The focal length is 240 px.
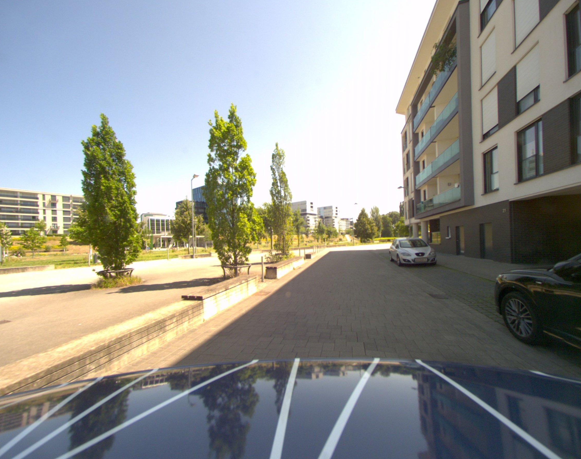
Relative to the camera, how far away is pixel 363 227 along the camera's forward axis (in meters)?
51.7

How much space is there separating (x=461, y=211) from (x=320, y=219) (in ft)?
153

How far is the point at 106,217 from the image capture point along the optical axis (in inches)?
360

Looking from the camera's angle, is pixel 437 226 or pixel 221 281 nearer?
pixel 221 281

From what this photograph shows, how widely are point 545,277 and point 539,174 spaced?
8952mm

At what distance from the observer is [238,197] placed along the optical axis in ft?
29.5

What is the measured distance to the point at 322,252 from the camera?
88.8ft

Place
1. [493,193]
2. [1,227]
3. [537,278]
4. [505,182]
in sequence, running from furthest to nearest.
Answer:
[1,227] → [493,193] → [505,182] → [537,278]

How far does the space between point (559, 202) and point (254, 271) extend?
47.4 feet

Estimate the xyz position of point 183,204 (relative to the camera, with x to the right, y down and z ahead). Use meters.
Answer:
(-14.25, -3.22, 31.89)

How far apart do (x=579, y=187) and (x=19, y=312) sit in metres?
17.5

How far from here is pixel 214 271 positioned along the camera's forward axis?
1340cm

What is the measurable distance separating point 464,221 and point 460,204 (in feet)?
4.74

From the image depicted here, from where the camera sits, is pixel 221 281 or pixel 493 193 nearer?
pixel 221 281

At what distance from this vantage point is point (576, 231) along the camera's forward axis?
9754 millimetres

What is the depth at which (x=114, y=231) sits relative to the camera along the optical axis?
9.97 meters

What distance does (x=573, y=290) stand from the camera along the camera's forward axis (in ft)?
7.75

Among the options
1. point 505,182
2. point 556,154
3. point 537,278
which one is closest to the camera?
point 537,278

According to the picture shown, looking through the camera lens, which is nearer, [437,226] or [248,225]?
[248,225]

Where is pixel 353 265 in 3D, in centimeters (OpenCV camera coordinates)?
(365, 212, 1354)

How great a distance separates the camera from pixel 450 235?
17270 mm

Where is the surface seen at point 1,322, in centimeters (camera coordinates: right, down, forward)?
(-744, 241, 619)

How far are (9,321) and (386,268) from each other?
1359 cm
